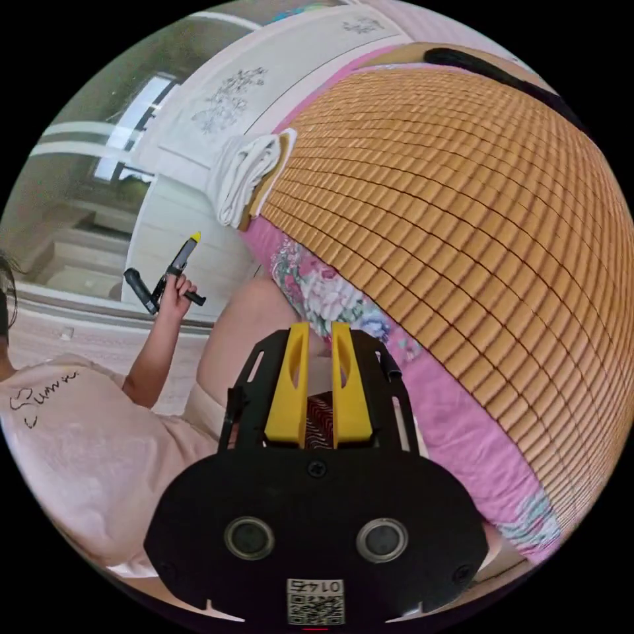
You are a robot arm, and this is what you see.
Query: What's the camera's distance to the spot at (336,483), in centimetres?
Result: 4.0
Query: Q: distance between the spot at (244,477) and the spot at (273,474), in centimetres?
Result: 0.9
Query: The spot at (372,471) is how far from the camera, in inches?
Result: 1.7
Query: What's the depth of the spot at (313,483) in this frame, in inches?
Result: 1.6
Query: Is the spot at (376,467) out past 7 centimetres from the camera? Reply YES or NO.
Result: NO
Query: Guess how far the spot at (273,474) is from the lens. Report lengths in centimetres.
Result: 4.2
